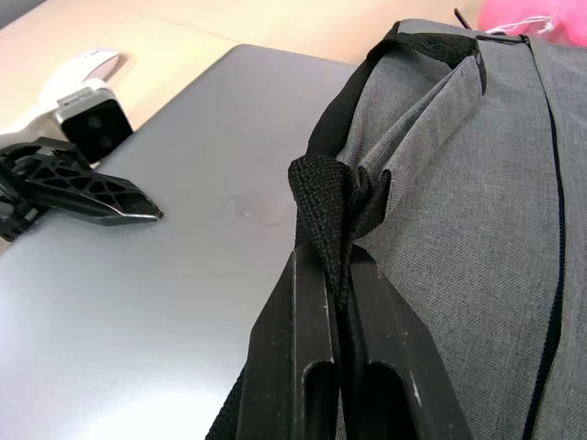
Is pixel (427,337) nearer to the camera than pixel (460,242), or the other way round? pixel (427,337)
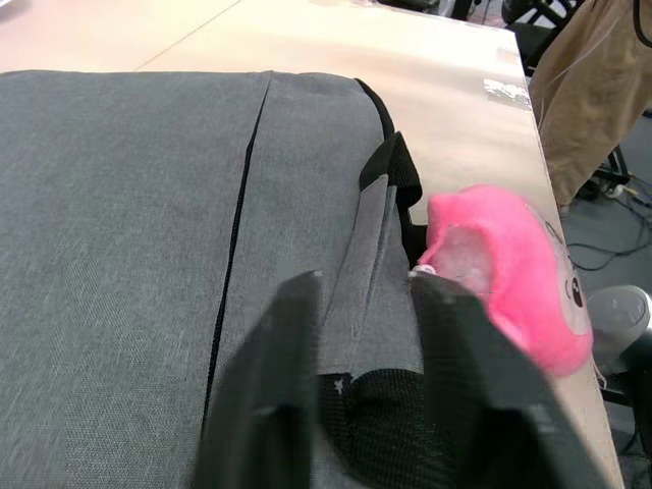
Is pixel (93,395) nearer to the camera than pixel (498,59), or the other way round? pixel (93,395)
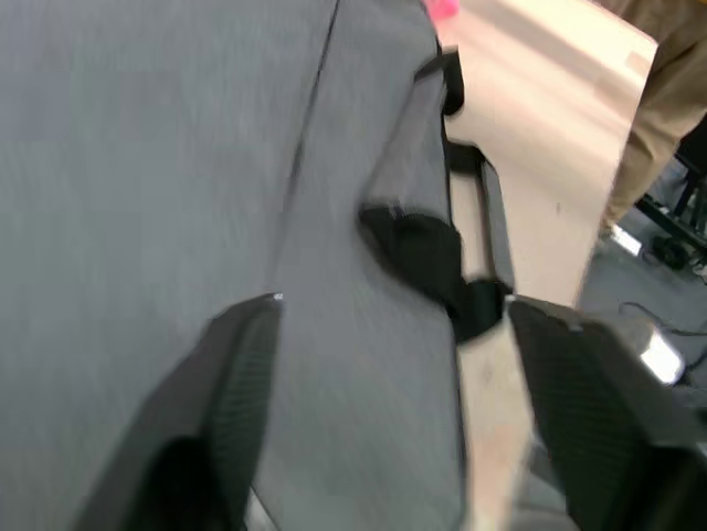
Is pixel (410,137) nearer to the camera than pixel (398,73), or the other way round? pixel (410,137)
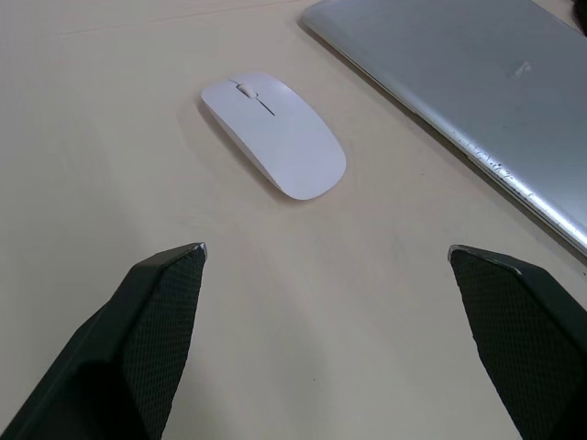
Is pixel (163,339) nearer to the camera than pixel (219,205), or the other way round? pixel (163,339)
